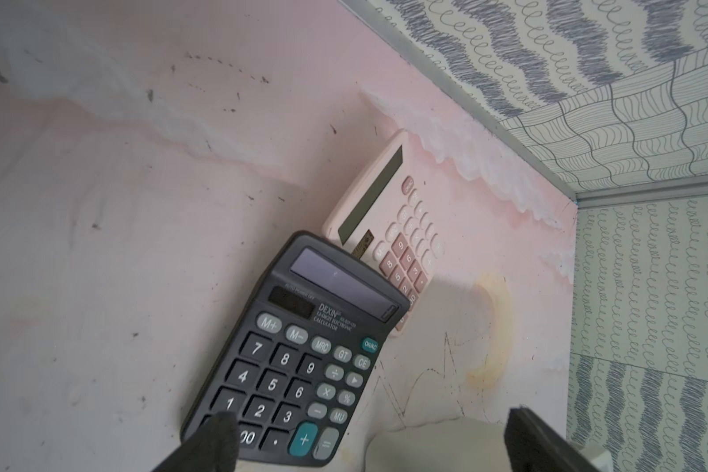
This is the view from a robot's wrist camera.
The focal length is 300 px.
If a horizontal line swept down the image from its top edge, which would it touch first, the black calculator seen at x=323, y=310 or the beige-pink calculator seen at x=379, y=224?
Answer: the beige-pink calculator
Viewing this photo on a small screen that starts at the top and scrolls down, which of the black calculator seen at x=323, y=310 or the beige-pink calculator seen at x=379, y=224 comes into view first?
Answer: the beige-pink calculator
